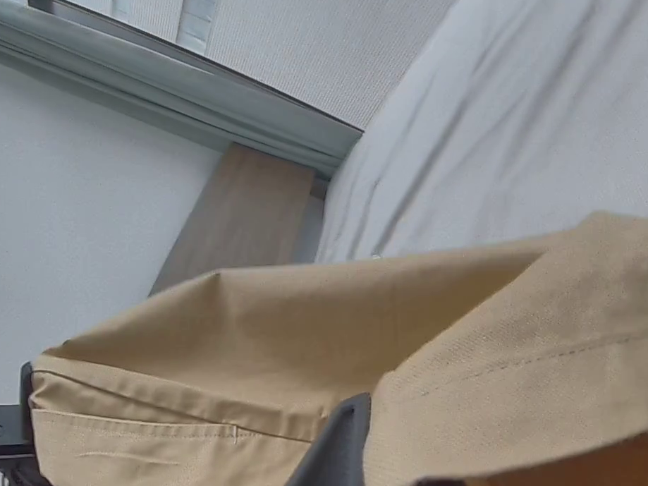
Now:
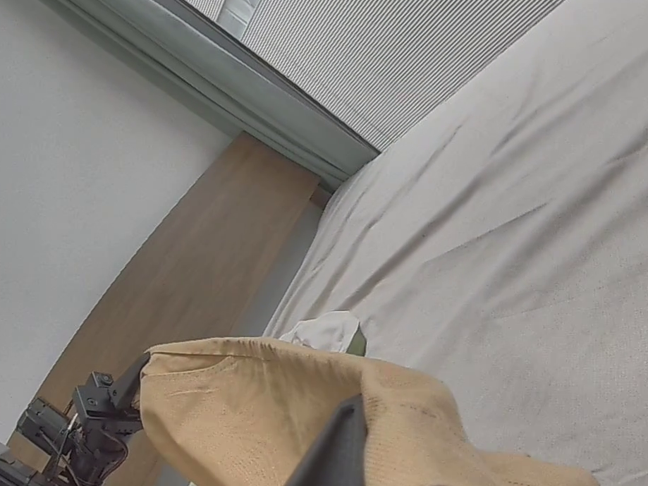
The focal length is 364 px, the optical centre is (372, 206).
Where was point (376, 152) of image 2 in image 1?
[360, 131]
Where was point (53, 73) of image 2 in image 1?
[36, 131]
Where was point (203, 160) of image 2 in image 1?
[200, 177]
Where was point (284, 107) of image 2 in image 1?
[265, 109]
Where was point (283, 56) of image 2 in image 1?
[252, 62]
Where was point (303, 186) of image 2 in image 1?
[301, 180]
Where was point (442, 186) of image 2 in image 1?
[433, 124]
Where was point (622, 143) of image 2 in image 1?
[576, 22]
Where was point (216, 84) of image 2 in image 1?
[196, 102]
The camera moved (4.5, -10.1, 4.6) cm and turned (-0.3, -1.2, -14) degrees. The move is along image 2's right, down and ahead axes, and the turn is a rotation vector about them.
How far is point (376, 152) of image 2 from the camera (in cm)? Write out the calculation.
Match in image 1: (360, 131)
Lens distortion: small
With the camera's turn undone = (360, 131) rotated by (0.3, 1.2, 14) degrees = (386, 129)
Disparity in y = 129 - 152 = -23 px
Pixels from centre = 129 - 206 = -77 px
Depth = (focal length × move down - pixels from centre × move ahead) / disparity = (364 × (-10.1) - (-77) × 4.6) / (-23) = (-3676.4 - (-354.2)) / (-23) = -3322.2 / (-23) = 144.4 cm
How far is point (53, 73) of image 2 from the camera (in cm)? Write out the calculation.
Match in image 1: (36, 131)
Lens distortion: too large to triangulate
Depth ≈ 112.7 cm
